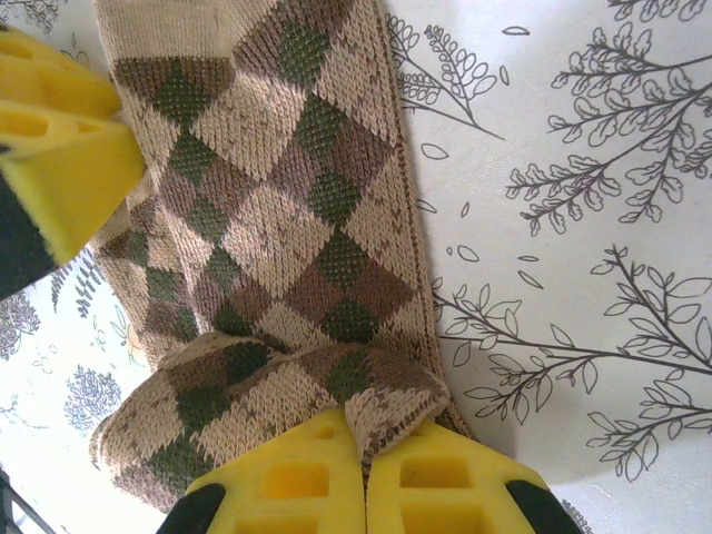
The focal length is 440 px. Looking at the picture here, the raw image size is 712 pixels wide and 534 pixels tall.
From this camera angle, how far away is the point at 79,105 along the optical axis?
0.436ft

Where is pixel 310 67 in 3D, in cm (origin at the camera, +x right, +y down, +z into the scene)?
(-1.1, -4.4, 9.6)

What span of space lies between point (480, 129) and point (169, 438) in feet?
0.30

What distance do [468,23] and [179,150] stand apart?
7.7 cm

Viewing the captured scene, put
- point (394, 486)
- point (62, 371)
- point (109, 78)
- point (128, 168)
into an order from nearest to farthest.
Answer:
point (394, 486)
point (128, 168)
point (109, 78)
point (62, 371)

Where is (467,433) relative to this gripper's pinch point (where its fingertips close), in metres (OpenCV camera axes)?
(0.024, 0.004, 0.008)

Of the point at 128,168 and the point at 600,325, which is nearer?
the point at 600,325

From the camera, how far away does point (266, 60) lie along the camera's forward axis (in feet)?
0.33

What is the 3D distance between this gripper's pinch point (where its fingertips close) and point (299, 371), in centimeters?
1.9

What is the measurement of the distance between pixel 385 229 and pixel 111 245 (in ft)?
0.31

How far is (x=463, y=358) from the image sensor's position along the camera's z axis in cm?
10.1

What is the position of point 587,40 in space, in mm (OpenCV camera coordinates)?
(41, -41, 77)

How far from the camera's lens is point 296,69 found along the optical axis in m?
0.10

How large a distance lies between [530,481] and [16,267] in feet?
0.41

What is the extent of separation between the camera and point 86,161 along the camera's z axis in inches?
4.27

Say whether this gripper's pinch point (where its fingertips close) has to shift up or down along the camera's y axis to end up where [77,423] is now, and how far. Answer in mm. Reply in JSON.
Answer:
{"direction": "down", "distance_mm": 39}

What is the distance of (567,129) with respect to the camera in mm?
82

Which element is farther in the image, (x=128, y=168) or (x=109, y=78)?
(x=109, y=78)

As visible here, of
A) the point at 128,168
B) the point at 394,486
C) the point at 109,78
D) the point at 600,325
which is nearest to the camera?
the point at 394,486

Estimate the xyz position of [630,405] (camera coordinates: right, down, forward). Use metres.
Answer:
(0.054, 0.028, 0.086)

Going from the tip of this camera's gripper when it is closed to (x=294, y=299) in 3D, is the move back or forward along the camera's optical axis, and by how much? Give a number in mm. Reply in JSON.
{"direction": "forward", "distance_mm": 19}

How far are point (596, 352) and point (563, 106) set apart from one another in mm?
49

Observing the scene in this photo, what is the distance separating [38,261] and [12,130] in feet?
0.11

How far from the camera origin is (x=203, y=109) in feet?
0.36

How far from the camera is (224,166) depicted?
0.11m

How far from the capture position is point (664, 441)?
0.275 ft
